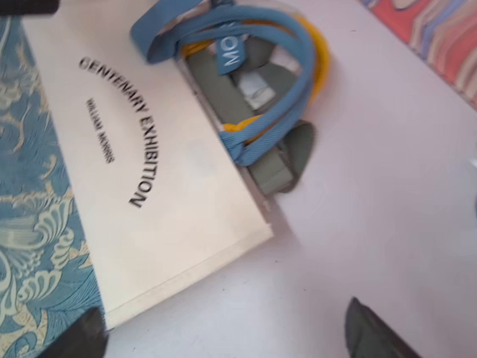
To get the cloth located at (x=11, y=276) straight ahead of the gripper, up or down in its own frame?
down
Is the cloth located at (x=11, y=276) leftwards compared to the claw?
yep
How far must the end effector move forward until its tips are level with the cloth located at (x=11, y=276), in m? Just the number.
0.093
